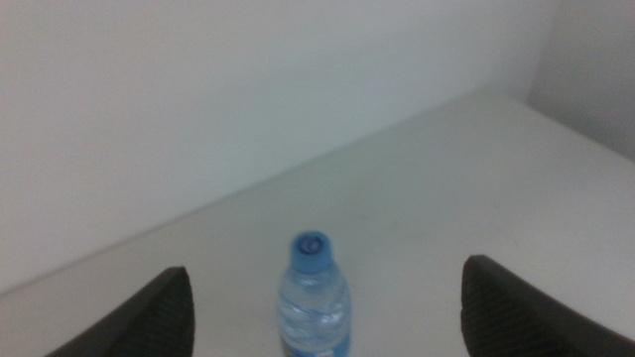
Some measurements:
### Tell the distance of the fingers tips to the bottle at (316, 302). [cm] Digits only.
22.7

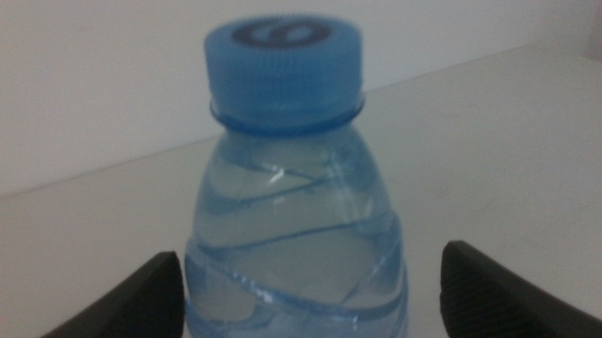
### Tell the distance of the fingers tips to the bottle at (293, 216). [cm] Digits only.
19.3

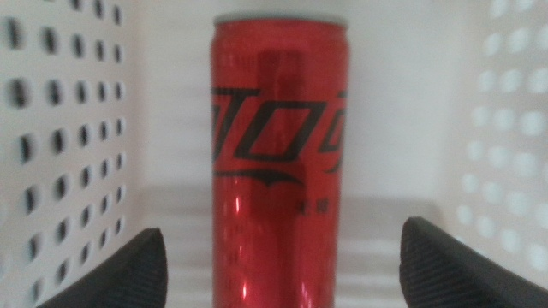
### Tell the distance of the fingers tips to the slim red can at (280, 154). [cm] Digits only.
4.0

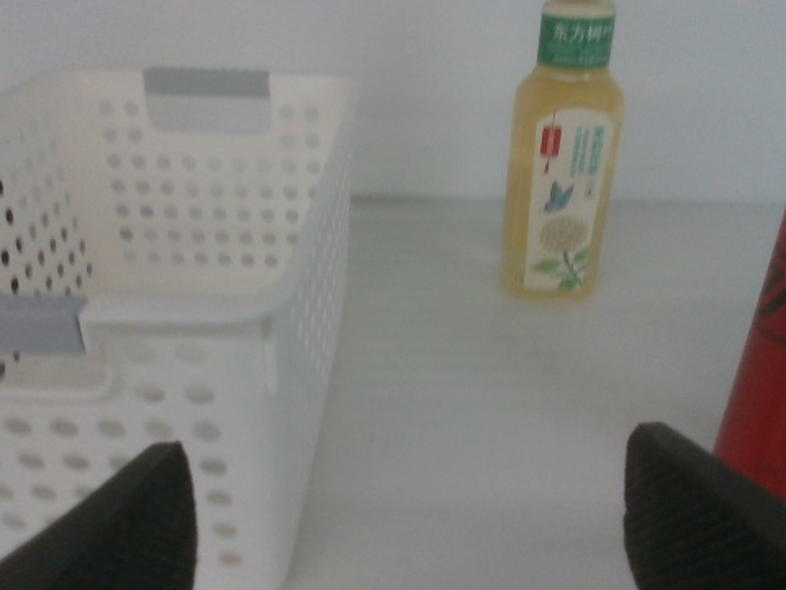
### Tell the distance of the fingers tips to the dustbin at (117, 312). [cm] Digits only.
12.0

